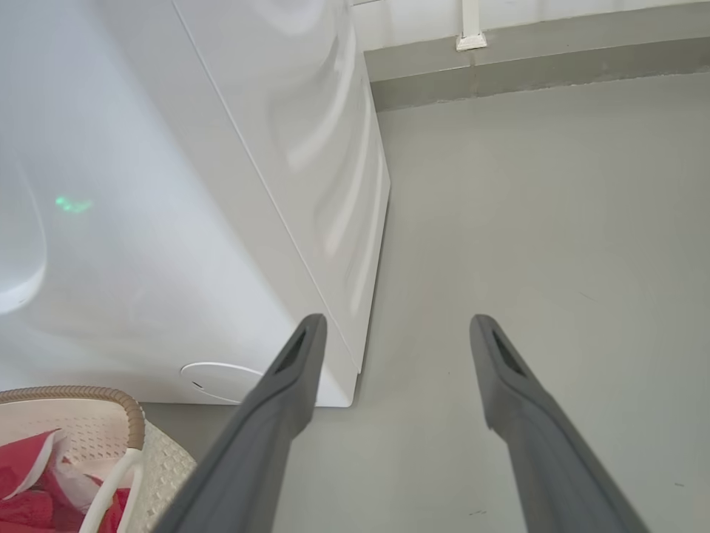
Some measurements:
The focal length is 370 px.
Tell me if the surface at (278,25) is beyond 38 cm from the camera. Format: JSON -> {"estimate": false}
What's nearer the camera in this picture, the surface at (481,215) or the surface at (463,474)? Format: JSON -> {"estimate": "surface at (463,474)"}
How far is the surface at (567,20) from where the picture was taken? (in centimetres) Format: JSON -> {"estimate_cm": 84.5}
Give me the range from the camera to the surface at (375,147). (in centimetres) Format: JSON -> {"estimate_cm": 55.8}
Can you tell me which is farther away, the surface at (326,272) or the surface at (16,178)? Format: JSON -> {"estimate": "surface at (326,272)"}
